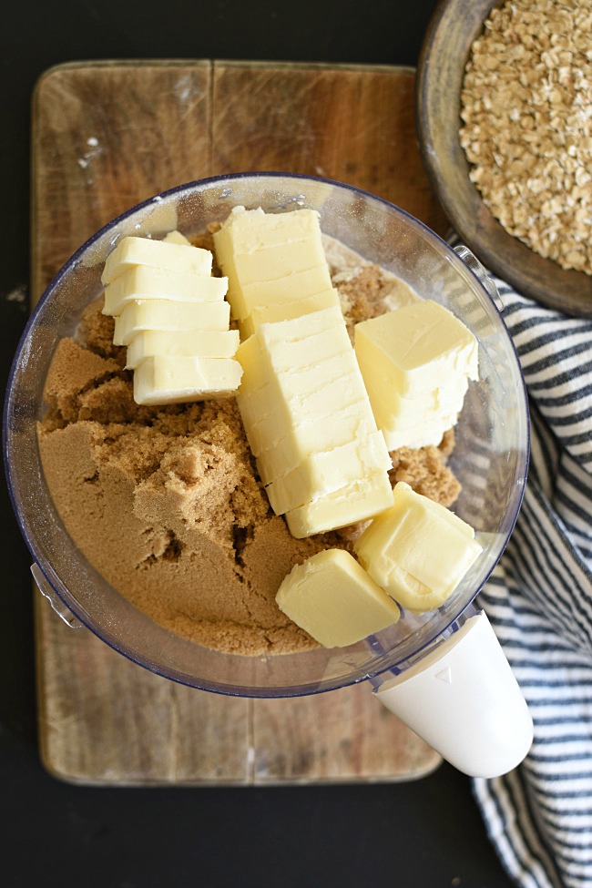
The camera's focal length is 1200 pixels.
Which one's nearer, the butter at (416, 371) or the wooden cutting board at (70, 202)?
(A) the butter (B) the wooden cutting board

A

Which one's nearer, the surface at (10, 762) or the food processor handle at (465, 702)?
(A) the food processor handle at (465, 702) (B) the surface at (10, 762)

A

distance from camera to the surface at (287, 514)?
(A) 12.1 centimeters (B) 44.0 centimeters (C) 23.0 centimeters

B

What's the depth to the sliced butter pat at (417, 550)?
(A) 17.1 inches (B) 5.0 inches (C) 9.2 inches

A

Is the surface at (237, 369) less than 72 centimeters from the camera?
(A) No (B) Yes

B

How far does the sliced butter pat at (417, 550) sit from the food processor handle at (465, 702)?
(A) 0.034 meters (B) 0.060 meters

B

